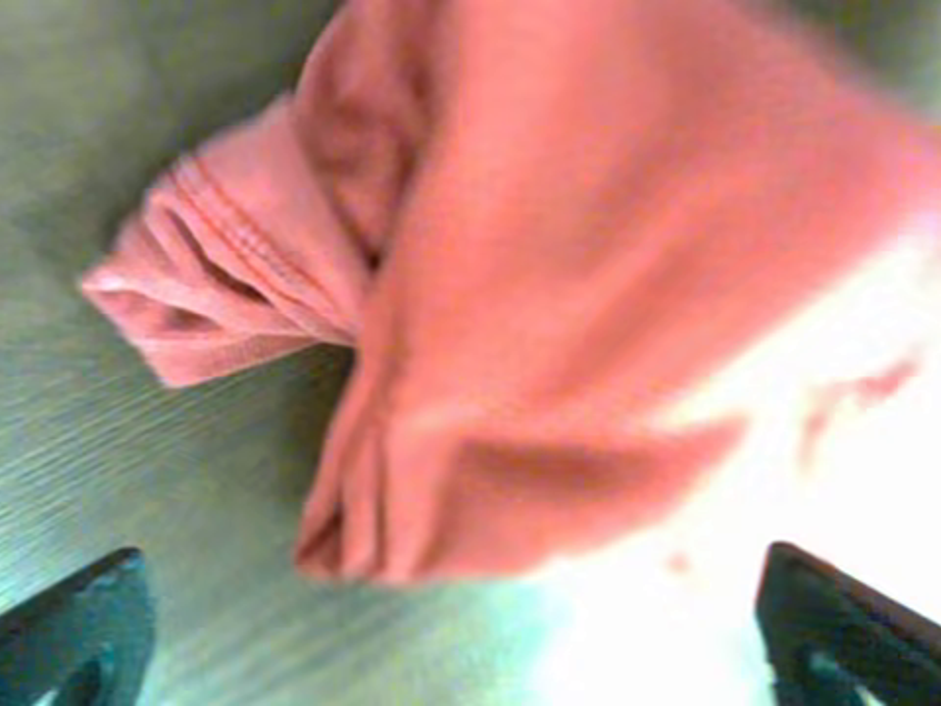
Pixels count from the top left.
**In which direction and by how much should the end effector translate sideways to align with the fabric near (626, 228)? Use a full sentence.**
The horizontal offset in the image from the tool tip to the fabric near (626, 228) is 4.3cm right.

**Along the gripper frame's vertical axis, how far is the fabric near (626, 228) from where the gripper points? Use a full sentence.**
Seen from the wrist camera, the fabric near (626, 228) sits off the gripper axis vertically, at 2.9cm up.

**How far ahead of your fingertips is the fabric near (626, 228), counting only the way the gripper faces? Use a full sentence.**
Along the tool axis, the fabric near (626, 228) sits beyond the tool tip by 9.3cm.

